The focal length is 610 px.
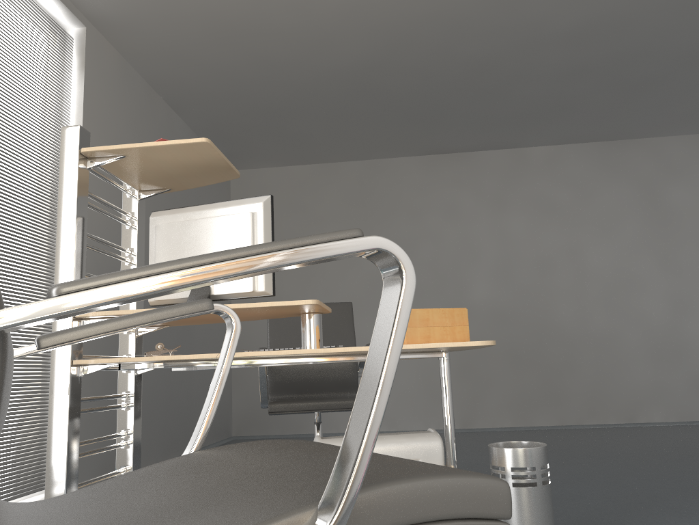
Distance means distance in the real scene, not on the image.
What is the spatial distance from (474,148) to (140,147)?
198 inches

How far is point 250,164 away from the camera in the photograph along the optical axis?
6802 mm

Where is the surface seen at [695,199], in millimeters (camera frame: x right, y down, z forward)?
(3629, -663, 6355)

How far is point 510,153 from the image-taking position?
665cm

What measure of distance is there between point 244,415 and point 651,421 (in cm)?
416

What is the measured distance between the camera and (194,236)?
225 cm

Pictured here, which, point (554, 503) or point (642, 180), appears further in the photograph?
point (642, 180)

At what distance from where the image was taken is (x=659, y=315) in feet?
20.3

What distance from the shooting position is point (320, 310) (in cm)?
217

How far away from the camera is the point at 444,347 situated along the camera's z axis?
1.90 m

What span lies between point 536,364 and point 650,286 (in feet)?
4.69

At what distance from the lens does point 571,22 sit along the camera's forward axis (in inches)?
167

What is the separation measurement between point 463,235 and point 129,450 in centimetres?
476

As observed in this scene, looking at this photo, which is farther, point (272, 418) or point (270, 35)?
point (272, 418)

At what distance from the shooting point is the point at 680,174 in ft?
21.0

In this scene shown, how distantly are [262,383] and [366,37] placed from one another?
2.66 meters

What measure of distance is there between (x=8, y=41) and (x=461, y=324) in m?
2.88

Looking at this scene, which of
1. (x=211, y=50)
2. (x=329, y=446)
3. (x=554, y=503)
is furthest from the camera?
(x=211, y=50)

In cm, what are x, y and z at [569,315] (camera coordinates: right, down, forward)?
(229, 55, 629)

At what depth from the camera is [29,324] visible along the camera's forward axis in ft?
1.42

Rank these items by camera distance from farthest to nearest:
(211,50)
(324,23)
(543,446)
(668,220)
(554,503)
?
(668,220)
(211,50)
(324,23)
(554,503)
(543,446)

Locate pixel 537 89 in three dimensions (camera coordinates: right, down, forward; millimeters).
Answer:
(1634, -1497, 5259)

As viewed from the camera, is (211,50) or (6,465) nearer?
(6,465)
